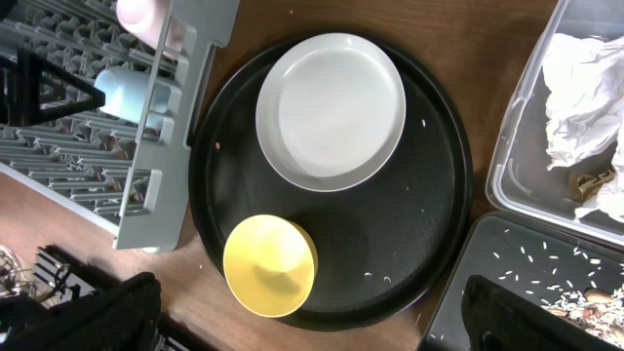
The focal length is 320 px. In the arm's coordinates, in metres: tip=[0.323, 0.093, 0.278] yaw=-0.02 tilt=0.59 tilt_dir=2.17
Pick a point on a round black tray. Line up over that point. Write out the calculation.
Round black tray: at (384, 225)
Spot straight below the gripper: (400, 214)
Error right in the image ≈ -0.018 m
Error up in the image ≈ -0.013 m
Image right, in the arm's axes = (cos(yaw), sin(yaw)) = (cos(-0.02), sin(-0.02)) = (1.000, -0.020)
Image up, in the arm's axes = (-sin(yaw), cos(yaw)) = (0.020, 1.000)
Move = error right × image right + error up × image up = -0.018 × (1.000, -0.020) + (-0.013) × (0.020, 1.000) = (-0.018, -0.013) m
Target = tip + move = (0.323, 0.093) + (-0.018, -0.013) = (0.305, 0.080) m
Distance to move = √((-0.018)² + (-0.013)²) = 0.022 m
Lined up before the move (within 0.02 m)? 0.022 ≥ 0.02, so no
